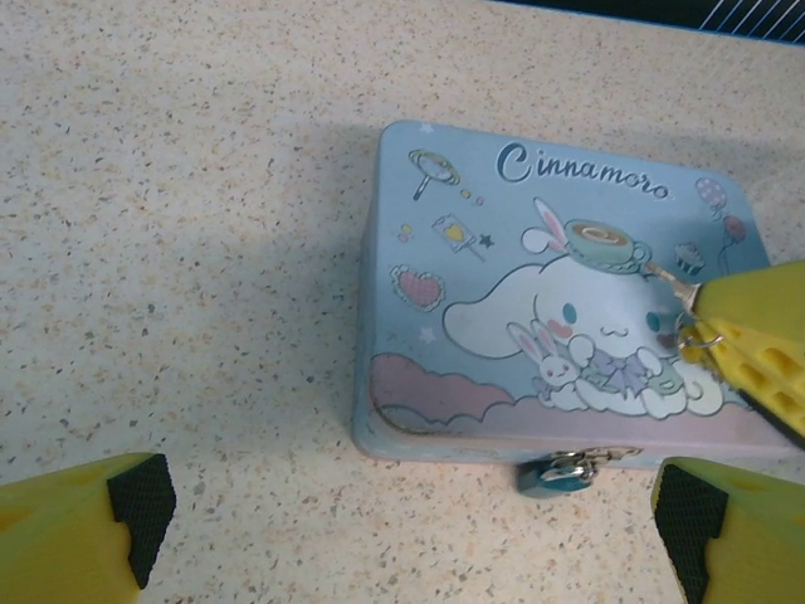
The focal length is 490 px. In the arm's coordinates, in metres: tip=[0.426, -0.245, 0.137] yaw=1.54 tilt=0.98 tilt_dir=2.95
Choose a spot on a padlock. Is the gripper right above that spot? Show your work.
Padlock: pixel (560, 473)
Going straight down, the gripper lands at: (339, 523)
Gap right in the image ~ 0.081 m
Gap up in the image ~ 0.016 m
Image right, in the arm's axes = (cos(yaw), sin(yaw)) = (cos(1.54), sin(1.54)) = (0.031, 1.000)
Image up, in the arm's axes = (-sin(yaw), cos(yaw)) = (-1.000, 0.031)
Move = gap right * image right + gap up * image up = 0.081 * (0.031, 1.000) + 0.016 * (-1.000, 0.031) = (-0.013, 0.081) m
Target = tip + move = (0.426, -0.245) + (-0.013, 0.081) = (0.413, -0.164) m
Distance to move = sqrt((-0.013)**2 + 0.081**2) = 0.082 m
Lined up (within 0.02 m)? 0.082 >= 0.02, so no
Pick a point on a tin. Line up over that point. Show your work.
Tin: pixel (503, 239)
Going straight down, the gripper lands at: (339, 523)
Gap right in the image ~ 0.047 m
Gap up in the image ~ 0.093 m
Image right, in the arm's axes = (cos(yaw), sin(yaw)) = (cos(1.54), sin(1.54)) = (0.031, 1.000)
Image up, in the arm's axes = (-sin(yaw), cos(yaw)) = (-1.000, 0.031)
Move = gap right * image right + gap up * image up = 0.047 * (0.031, 1.000) + 0.093 * (-1.000, 0.031) = (-0.092, 0.050) m
Target = tip + move = (0.426, -0.245) + (-0.092, 0.050) = (0.334, -0.195) m
Distance to move = sqrt((-0.092)**2 + 0.050**2) = 0.105 m
Lined up before moving (within 0.02 m)? 0.105 >= 0.02, so no
